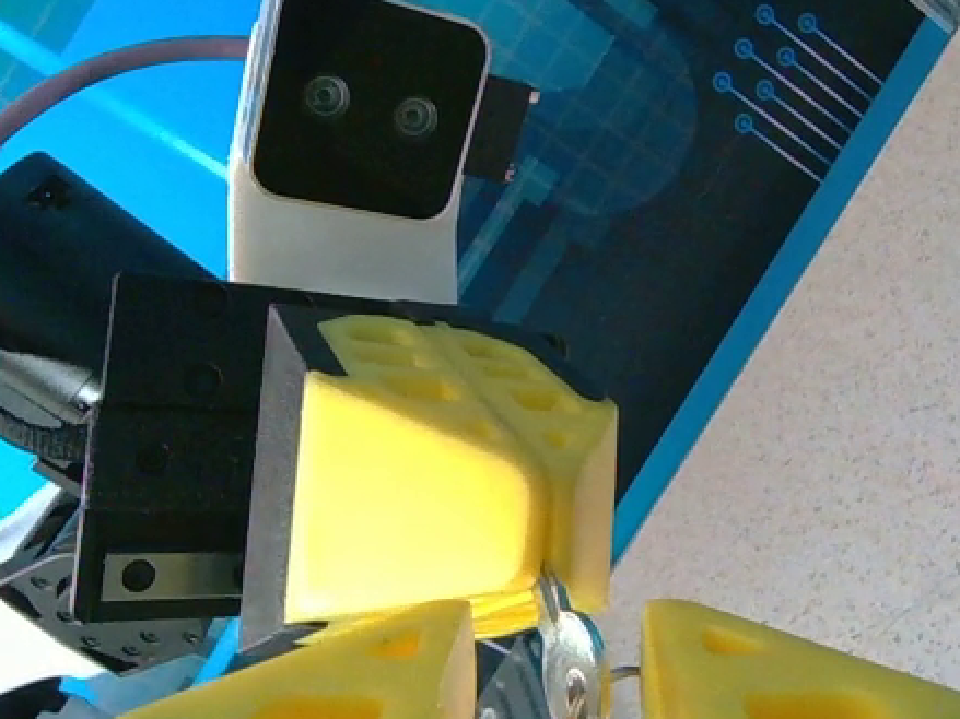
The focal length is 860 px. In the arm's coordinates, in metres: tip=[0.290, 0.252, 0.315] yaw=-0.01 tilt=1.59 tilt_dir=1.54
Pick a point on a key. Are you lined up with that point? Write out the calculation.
Key: at (576, 674)
Going straight down, the gripper lands at: (574, 651)
Offset right in the image ≈ -0.001 m
Offset up in the image ≈ -0.002 m
Image right, in the arm's axes = (cos(yaw), sin(yaw)) = (cos(-0.01), sin(-0.01)) = (1.000, -0.010)
Image up, in the arm's axes = (-sin(yaw), cos(yaw)) = (0.010, 1.000)
Move = offset right × image right + offset up × image up = -0.001 × (1.000, -0.010) + (-0.002) × (0.010, 1.000) = (-0.001, -0.002) m
Goal = tip + move = (0.290, 0.252) + (-0.001, -0.002) = (0.289, 0.250) m
Distance to move = √((-0.001)² + (-0.002)²) = 0.002 m
Lined up (within 0.02 m)? 0.002 < 0.02, so yes
